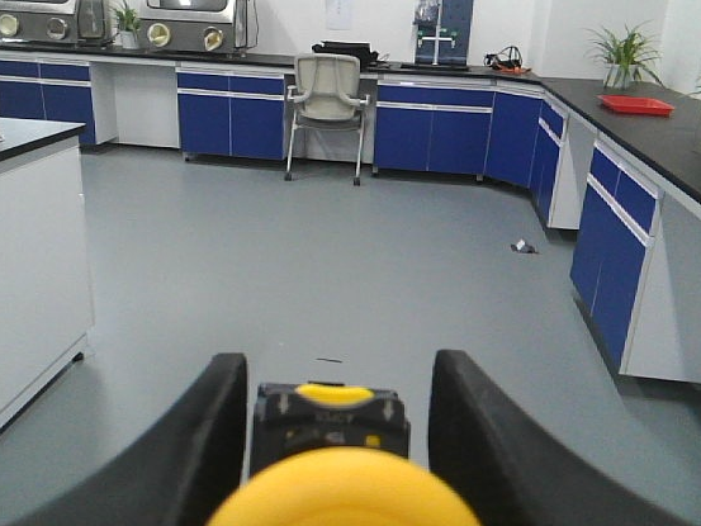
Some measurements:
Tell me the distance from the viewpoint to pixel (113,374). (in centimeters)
201 centimeters
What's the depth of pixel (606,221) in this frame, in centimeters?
226 centimeters
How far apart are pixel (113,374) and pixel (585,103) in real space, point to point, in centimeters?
237 centimeters
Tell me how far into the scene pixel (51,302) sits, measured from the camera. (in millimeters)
1865 millimeters
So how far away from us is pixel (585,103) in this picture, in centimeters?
297 centimeters
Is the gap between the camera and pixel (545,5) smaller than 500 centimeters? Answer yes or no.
Yes
